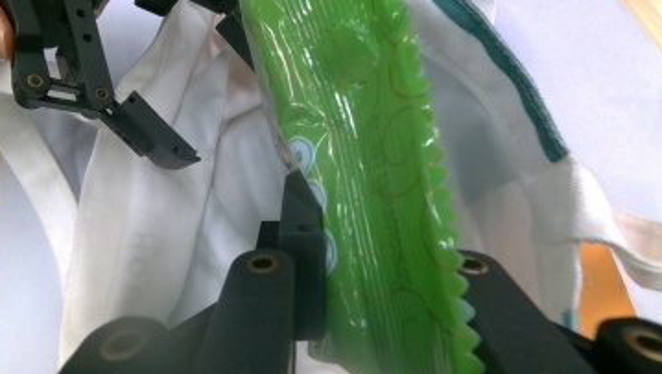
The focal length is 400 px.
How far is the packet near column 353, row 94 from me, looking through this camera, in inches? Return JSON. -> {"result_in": 3.4}
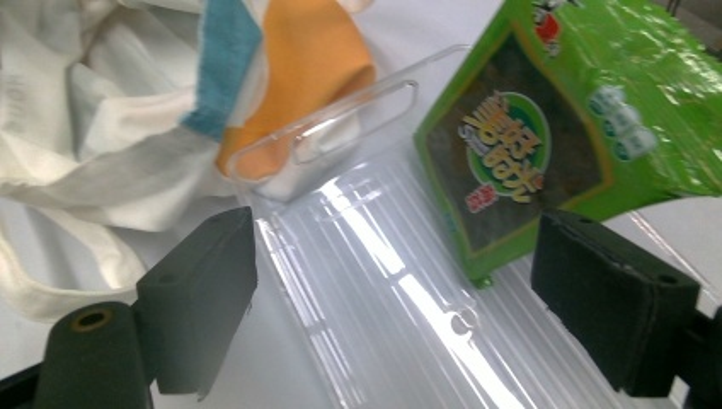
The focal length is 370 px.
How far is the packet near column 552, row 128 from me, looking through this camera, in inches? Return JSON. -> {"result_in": 5.6}
